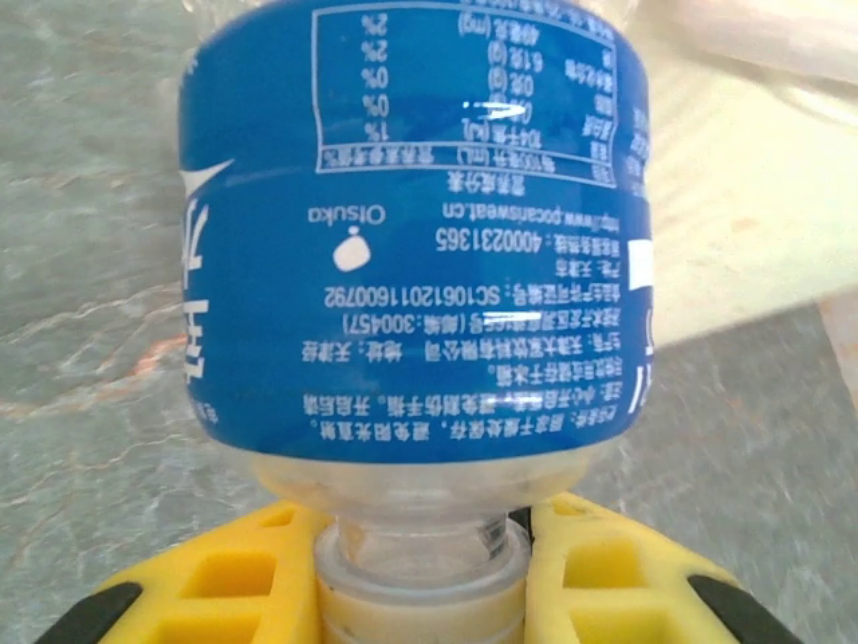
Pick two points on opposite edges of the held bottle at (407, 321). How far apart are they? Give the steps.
Actual size ≈ 6.1 cm
Opposite edges: (185, 321), (652, 321)
Apparent size = 652 - 185 = 467 px
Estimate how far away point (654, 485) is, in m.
0.367
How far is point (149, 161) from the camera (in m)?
0.279
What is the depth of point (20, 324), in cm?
22.5
